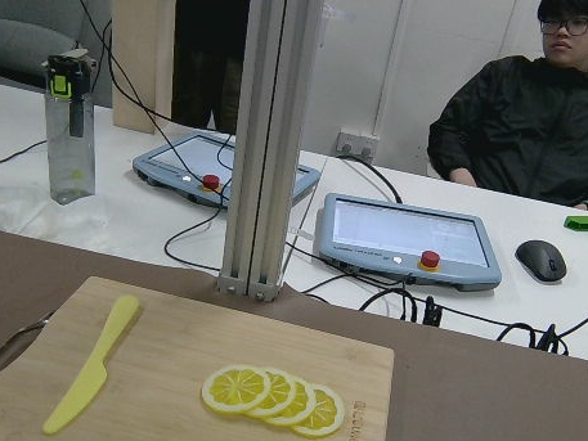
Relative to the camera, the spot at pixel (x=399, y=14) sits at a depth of 237.6 cm.
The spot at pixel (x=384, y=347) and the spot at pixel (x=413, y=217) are 50.7 cm apart.
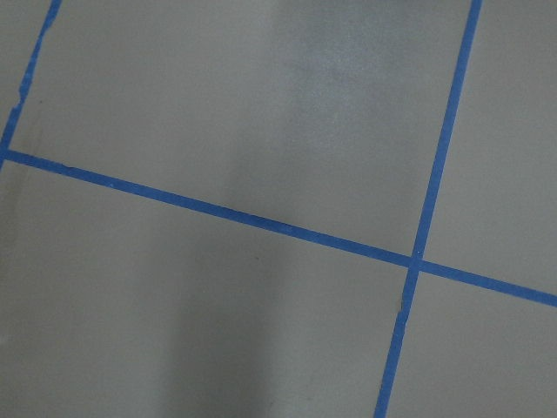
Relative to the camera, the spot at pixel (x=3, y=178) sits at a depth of 38.0 cm.
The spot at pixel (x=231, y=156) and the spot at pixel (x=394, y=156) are 15.4 cm apart.
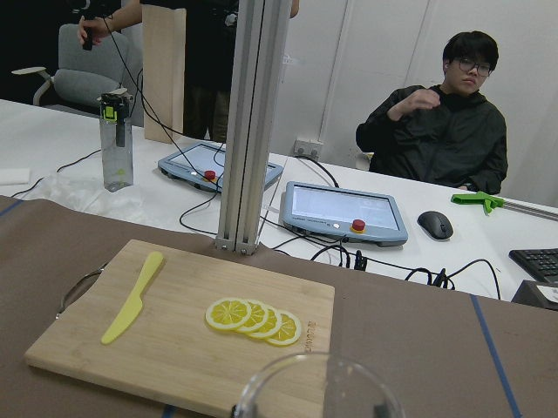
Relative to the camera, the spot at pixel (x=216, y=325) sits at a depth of 50.7 cm.
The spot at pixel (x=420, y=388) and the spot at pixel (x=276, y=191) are 71.2 cm apart.
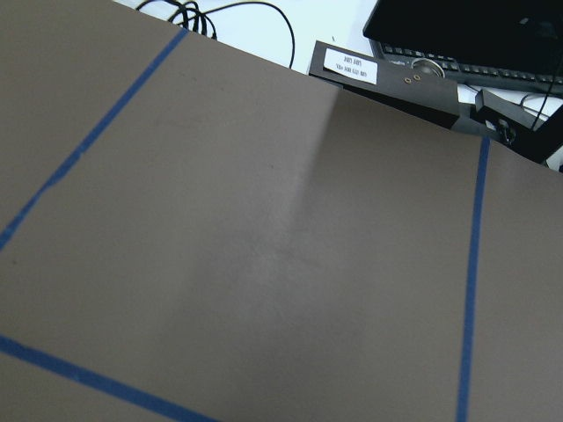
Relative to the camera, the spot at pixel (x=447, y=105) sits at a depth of 58.4 cm.
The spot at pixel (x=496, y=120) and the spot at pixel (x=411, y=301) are 34.2 cm apart.
